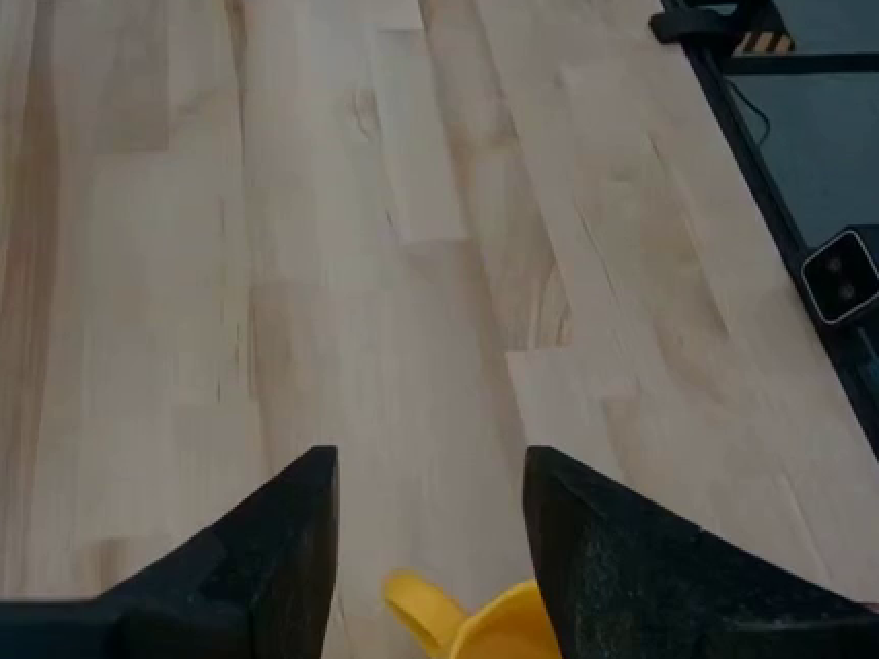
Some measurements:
> Please estimate the real-world length of the yellow handle, taking its longest visible dimension. Round it. Say it as you would aloud.
three centimetres
> Give the depth of the yellow handle relative to the camera. Round it. Say it as you would aloud.
twenty-four centimetres
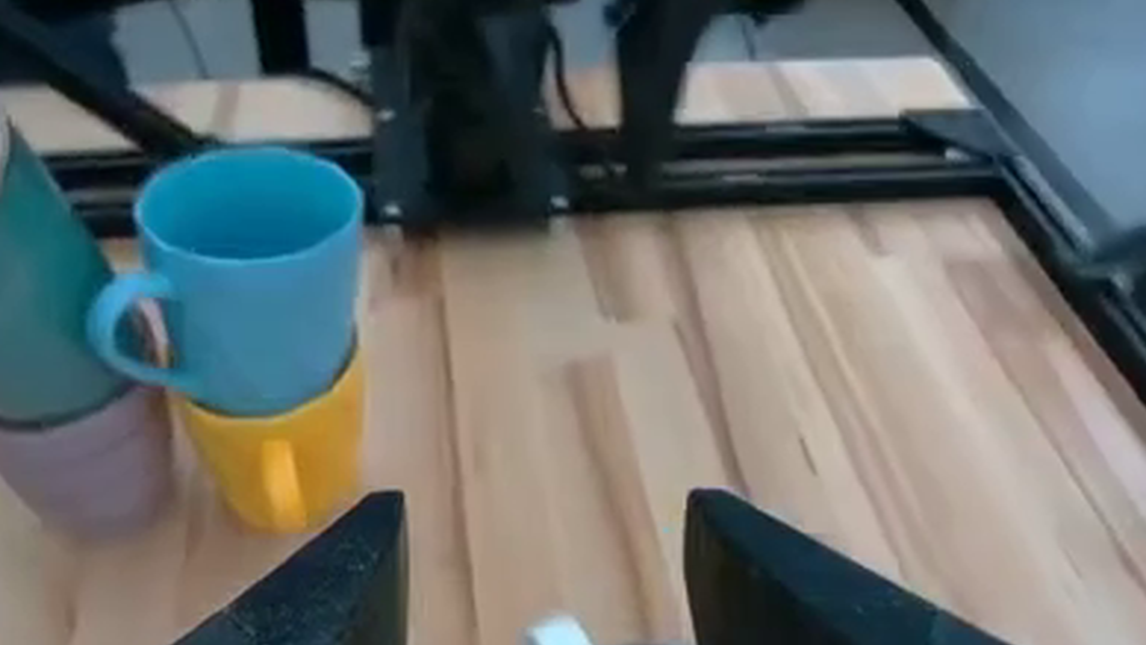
> Give the depth of the yellow handle relative to the camera. Round it. Say it as you would aloud.
forty centimetres
